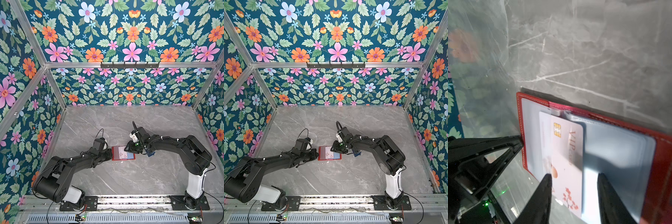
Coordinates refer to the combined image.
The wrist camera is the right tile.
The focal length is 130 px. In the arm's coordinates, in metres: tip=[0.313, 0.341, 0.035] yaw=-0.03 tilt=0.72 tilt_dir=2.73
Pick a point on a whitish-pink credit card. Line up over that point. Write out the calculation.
Whitish-pink credit card: pixel (566, 154)
Where the gripper would land: (584, 168)
Offset right in the picture ~ -0.021 m
Offset up in the picture ~ 0.004 m
Picture right, in the arm's axes = (cos(yaw), sin(yaw)) = (cos(-0.03), sin(-0.03)) = (1.000, -0.030)
Picture up, in the arm's axes = (-sin(yaw), cos(yaw)) = (0.030, 1.000)
Move = offset right * picture right + offset up * picture up = -0.021 * (1.000, -0.030) + 0.004 * (0.030, 1.000) = (-0.021, 0.005) m
Goal = tip + move = (0.313, 0.341) + (-0.021, 0.005) = (0.292, 0.346) m
Length of the move = sqrt((-0.021)**2 + 0.005**2) = 0.022 m
Lined up to begin with (within 0.02 m)? 0.022 >= 0.02, so no
